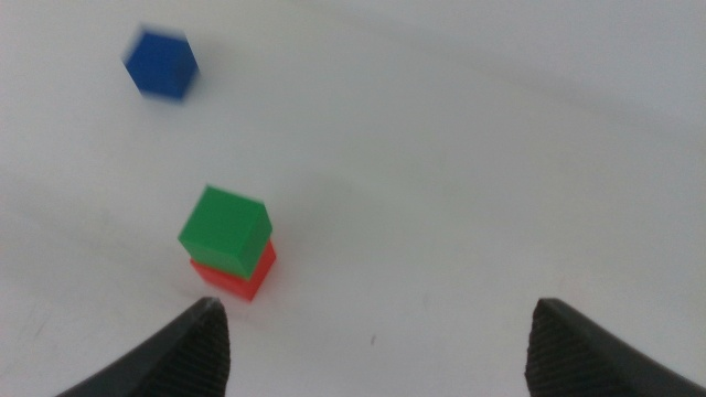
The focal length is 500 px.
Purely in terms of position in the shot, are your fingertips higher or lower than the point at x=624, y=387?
higher
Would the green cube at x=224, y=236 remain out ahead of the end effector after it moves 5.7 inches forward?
yep
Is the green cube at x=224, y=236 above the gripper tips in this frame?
yep
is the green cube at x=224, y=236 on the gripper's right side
nope
